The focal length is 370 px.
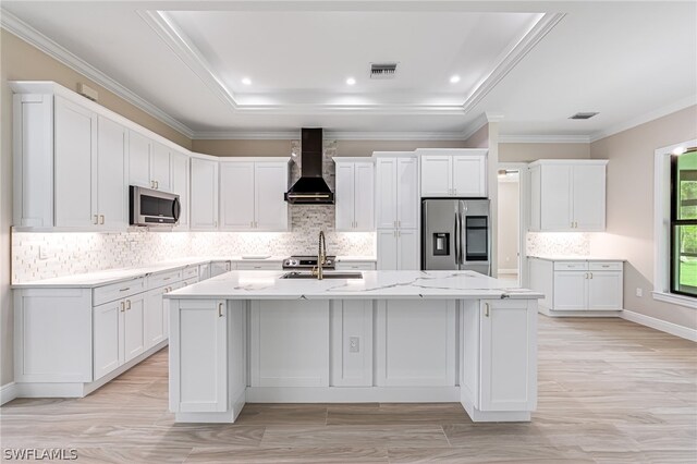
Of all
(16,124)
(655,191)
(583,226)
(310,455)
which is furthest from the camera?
(583,226)

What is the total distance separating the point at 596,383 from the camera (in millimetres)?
3328

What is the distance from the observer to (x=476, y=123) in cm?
552

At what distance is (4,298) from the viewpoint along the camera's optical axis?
283 centimetres

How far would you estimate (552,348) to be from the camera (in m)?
4.36

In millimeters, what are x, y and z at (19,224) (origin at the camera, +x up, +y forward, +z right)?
(55, 2875, -2564)

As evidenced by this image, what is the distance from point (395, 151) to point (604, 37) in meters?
2.99

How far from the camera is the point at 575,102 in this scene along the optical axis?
4.73 m

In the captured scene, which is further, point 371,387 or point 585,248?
point 585,248

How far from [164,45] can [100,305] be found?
2.31m

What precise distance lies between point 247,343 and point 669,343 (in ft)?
16.4

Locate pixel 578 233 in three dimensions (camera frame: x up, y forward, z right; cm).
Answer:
(-3, 641, 399)

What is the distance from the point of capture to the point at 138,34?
308 centimetres

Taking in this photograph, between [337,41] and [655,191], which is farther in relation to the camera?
[655,191]

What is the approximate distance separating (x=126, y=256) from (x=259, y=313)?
243cm

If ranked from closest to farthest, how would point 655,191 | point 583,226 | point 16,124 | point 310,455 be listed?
point 310,455
point 16,124
point 655,191
point 583,226

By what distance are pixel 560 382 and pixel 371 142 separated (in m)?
4.34

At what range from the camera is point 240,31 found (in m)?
3.40

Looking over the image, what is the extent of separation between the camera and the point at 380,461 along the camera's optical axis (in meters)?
2.20

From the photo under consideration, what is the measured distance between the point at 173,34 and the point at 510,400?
13.0 ft

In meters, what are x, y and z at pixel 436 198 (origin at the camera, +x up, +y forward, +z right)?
(0.48, 5.31, 1.26)

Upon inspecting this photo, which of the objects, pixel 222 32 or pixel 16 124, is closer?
pixel 16 124

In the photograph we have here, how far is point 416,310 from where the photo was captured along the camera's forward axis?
2.91 meters
